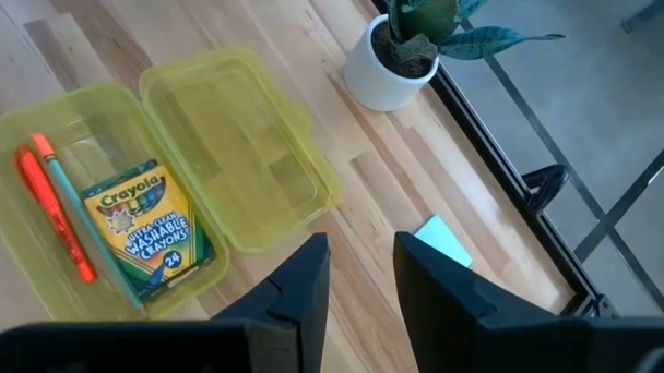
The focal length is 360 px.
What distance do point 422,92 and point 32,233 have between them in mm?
478

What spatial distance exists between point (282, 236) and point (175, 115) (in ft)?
0.579

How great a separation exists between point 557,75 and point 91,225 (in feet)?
7.853

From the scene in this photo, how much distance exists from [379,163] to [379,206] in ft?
0.189

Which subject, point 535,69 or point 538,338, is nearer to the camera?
point 538,338

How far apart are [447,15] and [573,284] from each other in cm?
40.8

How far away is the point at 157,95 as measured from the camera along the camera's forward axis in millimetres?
385

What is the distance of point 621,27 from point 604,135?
98.9 cm

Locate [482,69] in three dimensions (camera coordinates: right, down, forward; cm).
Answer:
(78.3, -61.2, 183.3)

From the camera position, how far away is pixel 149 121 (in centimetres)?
37.0

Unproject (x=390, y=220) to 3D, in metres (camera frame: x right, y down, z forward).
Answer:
(0.072, 0.042, 0.436)

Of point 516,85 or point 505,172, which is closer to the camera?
point 505,172

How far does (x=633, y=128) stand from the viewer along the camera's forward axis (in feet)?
6.960

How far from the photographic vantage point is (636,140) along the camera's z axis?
6.868 ft

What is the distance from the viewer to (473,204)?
0.483 m

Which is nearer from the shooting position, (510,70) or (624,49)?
(510,70)

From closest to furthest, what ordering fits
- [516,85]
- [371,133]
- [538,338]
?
[538,338]
[371,133]
[516,85]

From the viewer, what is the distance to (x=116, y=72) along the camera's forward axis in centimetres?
37.7

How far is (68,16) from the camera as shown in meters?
0.376

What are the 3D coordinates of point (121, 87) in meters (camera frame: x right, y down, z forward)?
(-0.213, -0.100, 0.355)

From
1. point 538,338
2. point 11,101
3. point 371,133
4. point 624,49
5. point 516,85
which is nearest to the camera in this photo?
point 538,338

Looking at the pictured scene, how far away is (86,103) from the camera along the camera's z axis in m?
0.357

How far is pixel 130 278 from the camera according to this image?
308mm
